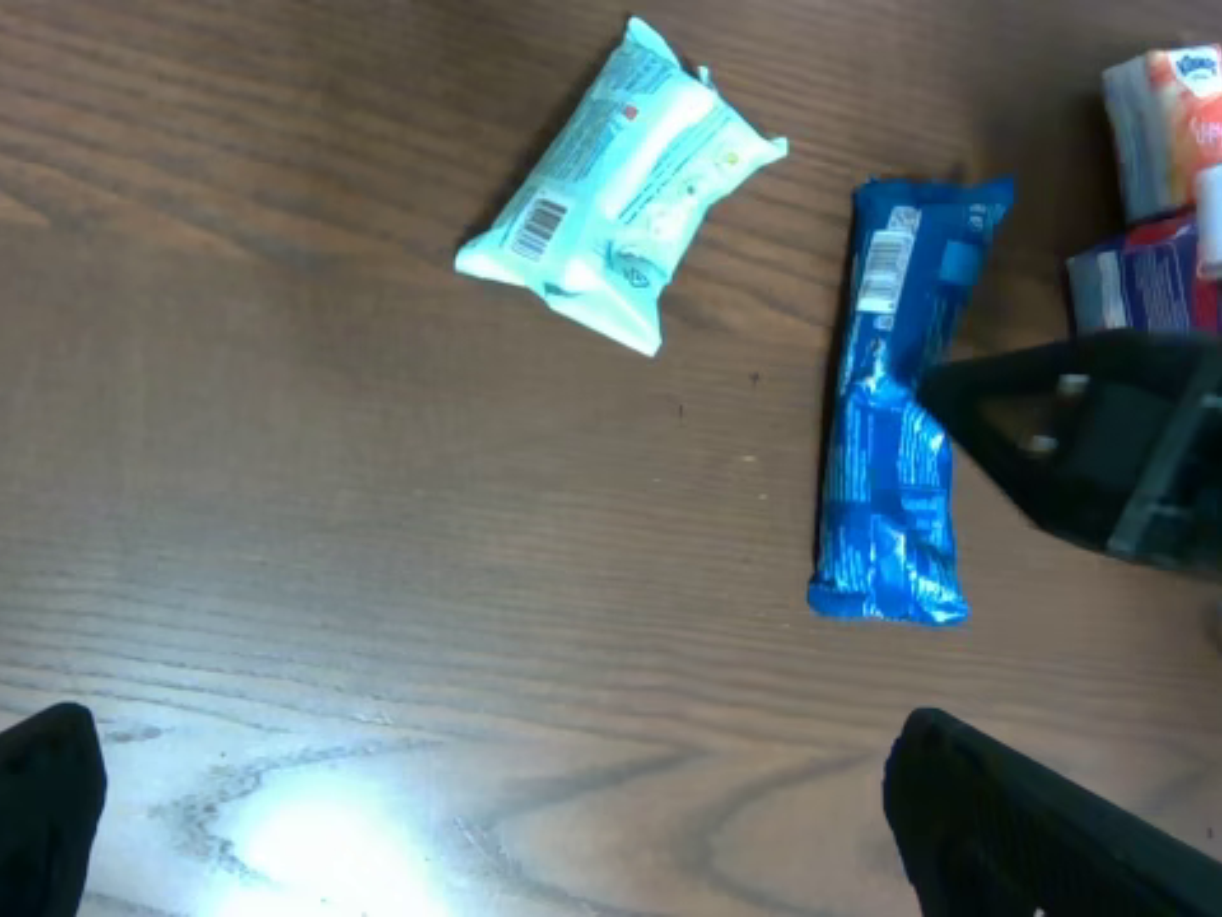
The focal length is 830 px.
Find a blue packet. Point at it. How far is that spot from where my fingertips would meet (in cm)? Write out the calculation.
Where the fingertips would meet: at (482, 753), depth: about 9.5 cm
Blue packet: at (922, 238), depth: about 34.1 cm
Forward = object depth - fingertip depth = 34.1 - 9.5 = 24.6 cm
Right of the fingertips: about 18.0 cm
Down from the fingertips: about -12.6 cm
Distance = sqrt(forward^2 + right^2 + down^2) = sqrt(24.6^2 + 18.0^2 + (-12.6)^2) = 33.0 cm
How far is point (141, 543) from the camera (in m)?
0.308
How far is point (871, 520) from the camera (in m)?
0.344
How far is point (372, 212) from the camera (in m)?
0.327
